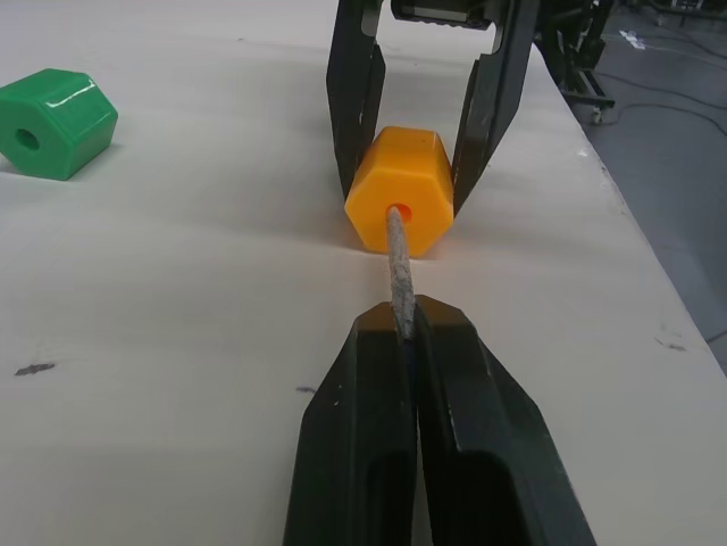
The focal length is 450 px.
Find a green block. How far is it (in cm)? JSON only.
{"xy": [57, 116], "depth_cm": 14.5}
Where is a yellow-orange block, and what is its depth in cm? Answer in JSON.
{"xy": [404, 171], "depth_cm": 12.3}
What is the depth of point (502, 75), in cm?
13.0
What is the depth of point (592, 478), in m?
0.093
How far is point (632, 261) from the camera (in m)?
0.147
